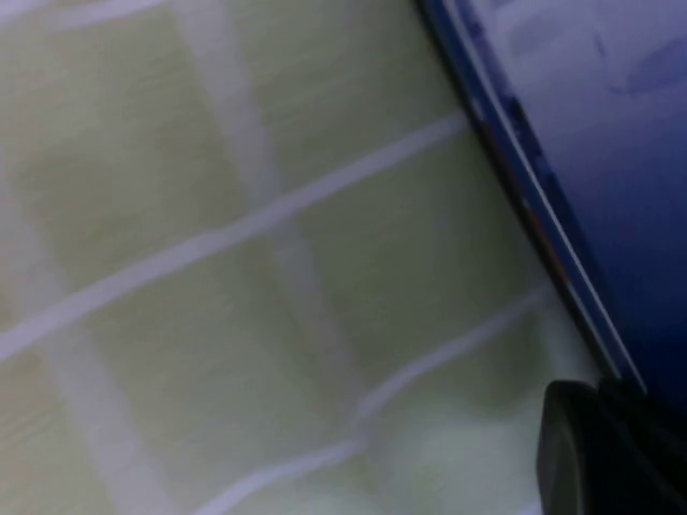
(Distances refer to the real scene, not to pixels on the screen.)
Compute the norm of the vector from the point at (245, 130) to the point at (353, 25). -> 32 mm.
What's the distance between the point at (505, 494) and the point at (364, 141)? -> 84 mm.
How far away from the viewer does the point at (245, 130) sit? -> 129 mm.
